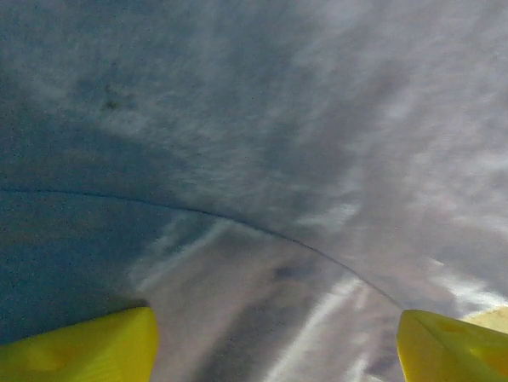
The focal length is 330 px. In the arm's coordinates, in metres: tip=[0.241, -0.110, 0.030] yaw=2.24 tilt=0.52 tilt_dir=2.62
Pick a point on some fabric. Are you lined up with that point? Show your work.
Fabric: at (281, 170)
Spot straight below the gripper: (249, 292)
Gap right in the image ≈ 0.011 m
Gap up in the image ≈ 0.040 m
Image right, in the arm's axes = (cos(yaw), sin(yaw)) = (cos(2.24), sin(2.24)) = (-0.620, 0.784)
Image up, in the arm's axes = (-sin(yaw), cos(yaw)) = (-0.784, -0.620)
Move = gap right · image right + gap up · image up = 0.011 · (-0.620, 0.784) + 0.040 · (-0.784, -0.620) = (-0.038, -0.016) m
Goal = tip + move = (0.241, -0.110) + (-0.038, -0.016) = (0.203, -0.126) m
Distance to move = √((-0.038)² + (-0.016)²) = 0.041 m
Lined up (within 0.02 m)? 0.041 ≥ 0.02, so no
